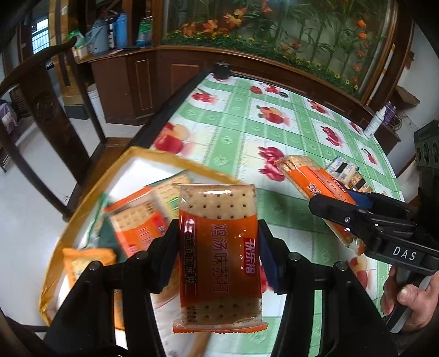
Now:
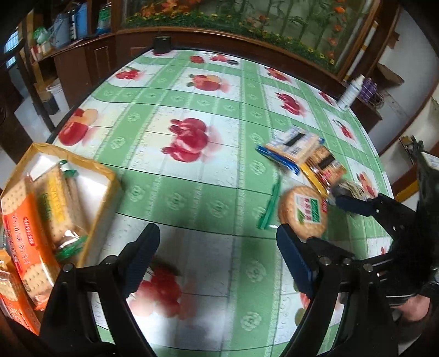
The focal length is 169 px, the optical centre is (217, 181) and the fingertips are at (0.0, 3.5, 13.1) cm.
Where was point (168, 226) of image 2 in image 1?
[275, 225]
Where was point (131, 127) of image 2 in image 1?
[227, 148]
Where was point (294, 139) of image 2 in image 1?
[340, 167]
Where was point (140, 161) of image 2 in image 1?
[245, 177]
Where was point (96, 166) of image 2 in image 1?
[230, 179]
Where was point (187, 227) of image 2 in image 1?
[286, 226]
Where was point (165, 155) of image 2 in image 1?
[262, 175]
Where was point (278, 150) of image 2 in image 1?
[333, 175]
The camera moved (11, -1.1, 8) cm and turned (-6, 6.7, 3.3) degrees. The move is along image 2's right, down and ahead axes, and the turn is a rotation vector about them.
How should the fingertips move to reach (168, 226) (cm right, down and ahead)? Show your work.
In image 1: (275, 225)
Lens distortion: too large to triangulate
Depth by eye ≈ 16.5 cm
Right of the camera ≈ -5.0 cm
Down from the camera ≈ 4.7 cm
From the fingertips = (right, down, depth) - fingertips = (-5.0, 4.7, 16.5) - (0.0, 3.5, 13.1) = (-5.0, 1.2, 3.4) cm
Is that point where the fingertips would close? no
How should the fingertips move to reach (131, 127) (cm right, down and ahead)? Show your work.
In image 1: (227, 148)
Lens distortion: too large to triangulate
Depth by eye ≈ 22.1 cm
Right of the camera ≈ -13.0 cm
Down from the camera ≈ -8.1 cm
From the fingertips = (right, down, depth) - fingertips = (-13.0, -8.1, 22.1) - (0.0, 3.5, 13.1) = (-13.0, -11.6, 9.0) cm
Is that point where the fingertips would close? no
